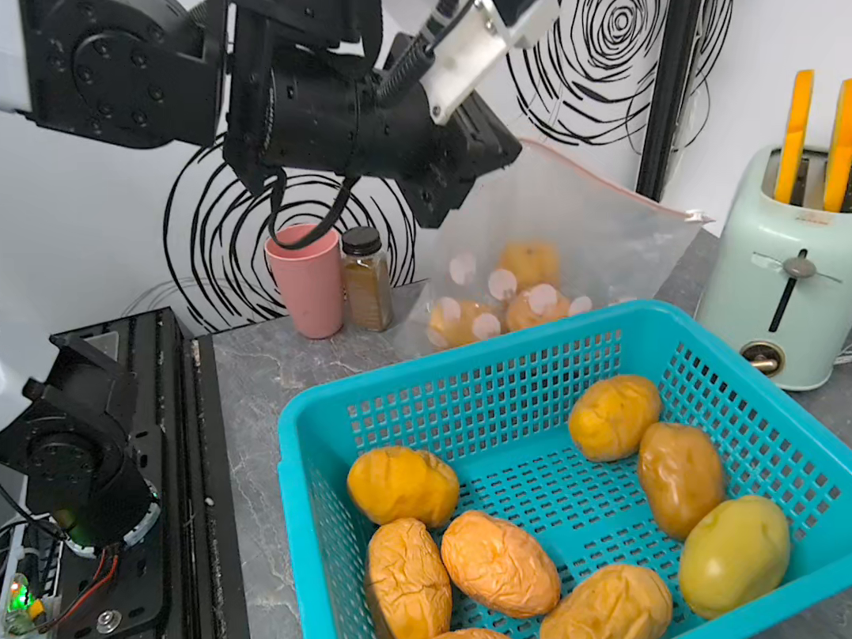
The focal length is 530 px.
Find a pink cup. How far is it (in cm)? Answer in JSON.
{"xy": [302, 279], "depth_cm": 56.7}
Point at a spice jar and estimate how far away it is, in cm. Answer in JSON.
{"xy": [365, 279], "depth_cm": 59.2}
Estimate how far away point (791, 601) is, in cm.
27.8
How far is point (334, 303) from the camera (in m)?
0.603
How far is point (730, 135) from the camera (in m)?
0.739
